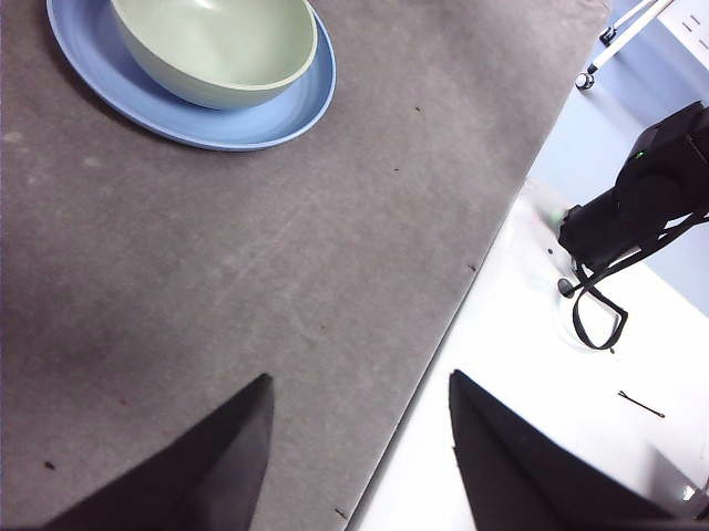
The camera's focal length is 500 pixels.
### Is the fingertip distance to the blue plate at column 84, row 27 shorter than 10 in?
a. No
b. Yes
a.

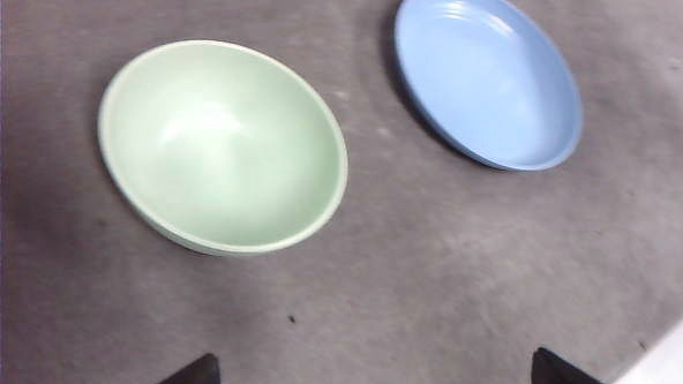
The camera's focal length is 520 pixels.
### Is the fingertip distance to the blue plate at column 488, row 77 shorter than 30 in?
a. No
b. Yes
b.

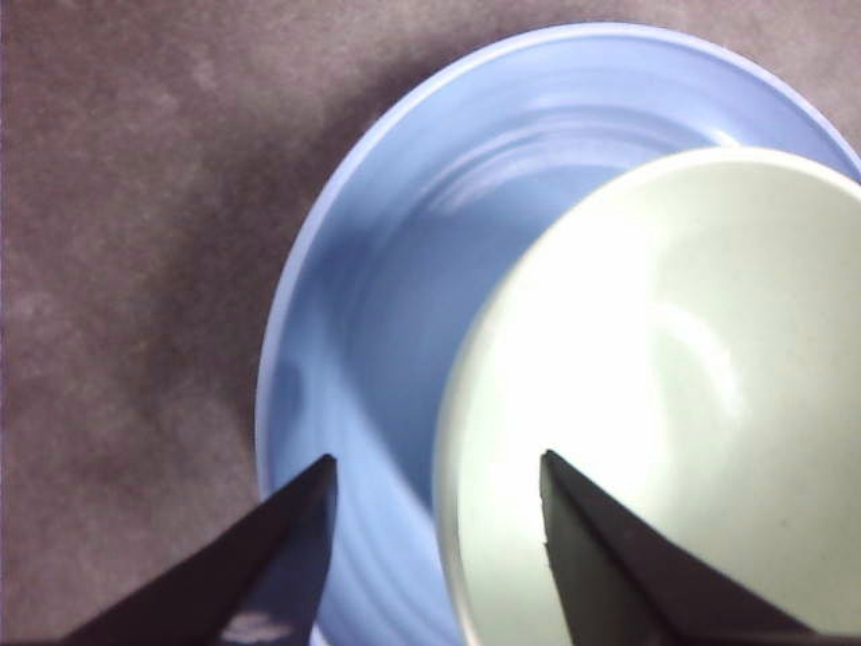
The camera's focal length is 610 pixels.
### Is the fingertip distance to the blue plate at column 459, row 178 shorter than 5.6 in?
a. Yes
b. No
a.

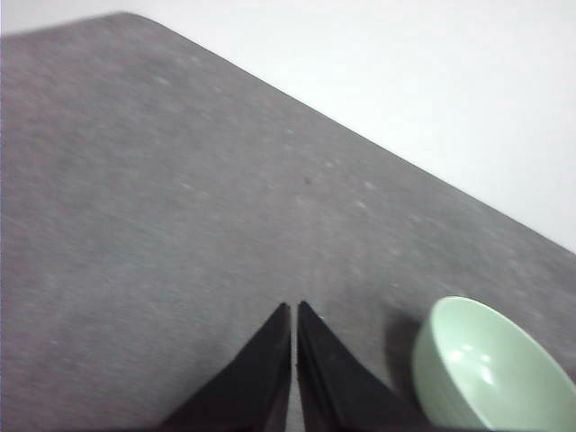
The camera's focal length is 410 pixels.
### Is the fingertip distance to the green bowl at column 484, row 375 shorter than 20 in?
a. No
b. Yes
b.

